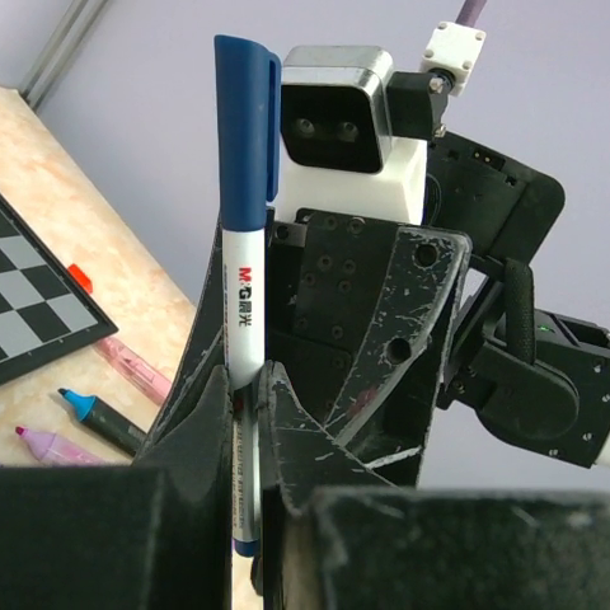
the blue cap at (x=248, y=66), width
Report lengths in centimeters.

1.4 cm.

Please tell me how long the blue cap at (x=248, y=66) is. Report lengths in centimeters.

4.0 cm.

